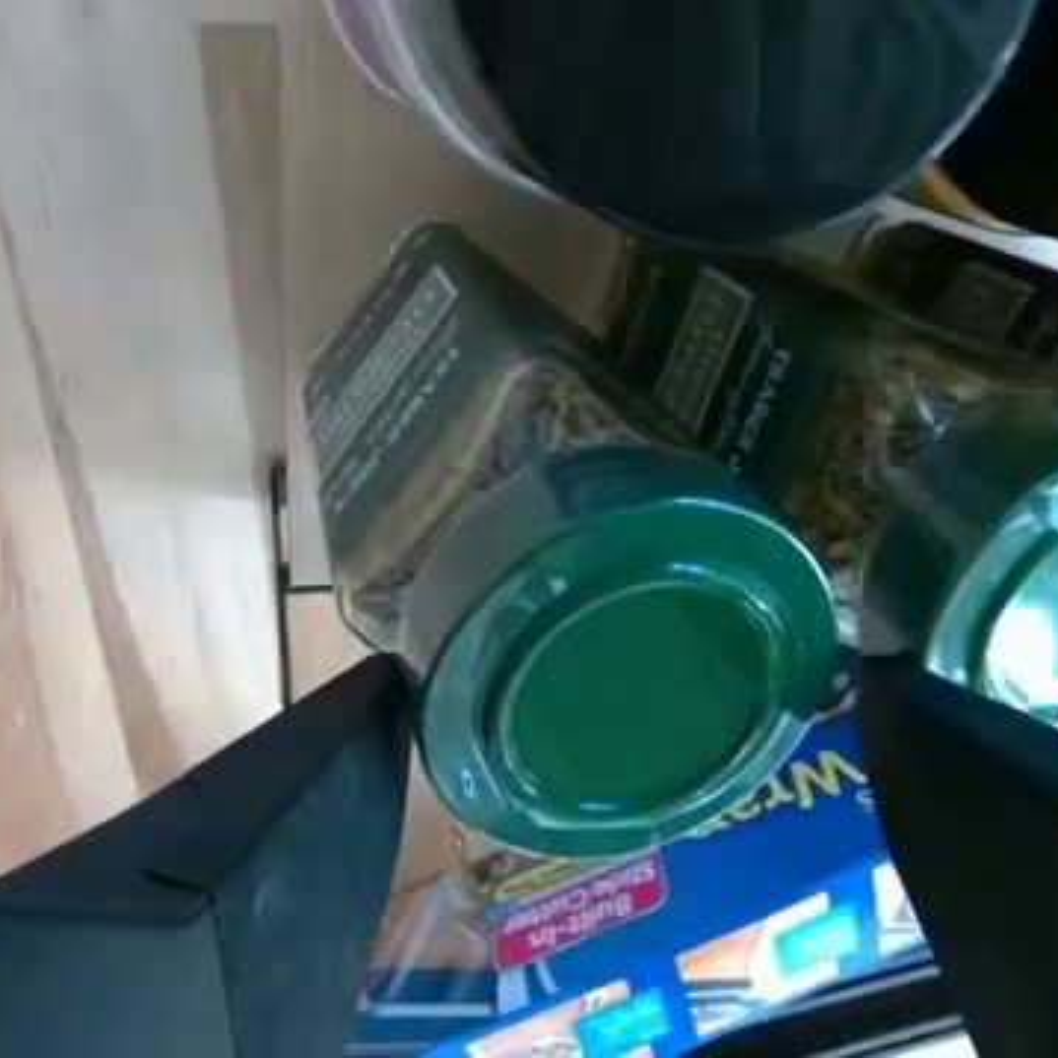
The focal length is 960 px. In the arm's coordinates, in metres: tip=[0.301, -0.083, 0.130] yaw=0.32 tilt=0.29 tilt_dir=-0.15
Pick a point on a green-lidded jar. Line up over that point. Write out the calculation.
Green-lidded jar: at (628, 672)
Where the gripper would land: (642, 694)
Error right in the image ≈ -0.006 m
Error up in the image ≈ 0.010 m
Image right, in the arm's axes = (cos(yaw), sin(yaw)) = (cos(0.32), sin(0.32)) = (0.949, 0.315)
Image up, in the arm's axes = (-sin(yaw), cos(yaw)) = (-0.315, 0.949)
Move = error right × image right + error up × image up = -0.006 × (0.949, 0.315) + 0.010 × (-0.315, 0.949) = (-0.009, 0.008) m
Target = tip + move = (0.301, -0.083) + (-0.009, 0.008) = (0.292, -0.075) m
Distance to move = √((-0.009)² + 0.008²) = 0.012 m
Lined up before moving (within 0.02 m)? 0.012 < 0.02, so yes
